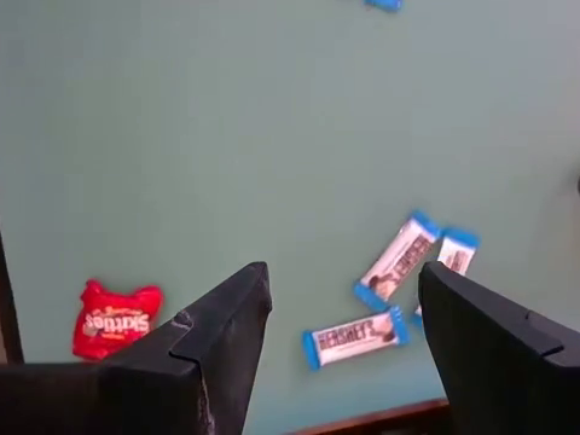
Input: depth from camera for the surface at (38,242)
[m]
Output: 0.382 m or so.
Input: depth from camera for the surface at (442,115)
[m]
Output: 0.357 m or so.
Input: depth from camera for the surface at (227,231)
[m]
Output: 0.369 m or so.
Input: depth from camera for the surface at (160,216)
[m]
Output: 0.374 m or so.
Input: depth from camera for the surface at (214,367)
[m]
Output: 0.063 m or so.
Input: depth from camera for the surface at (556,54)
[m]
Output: 0.351 m or so.
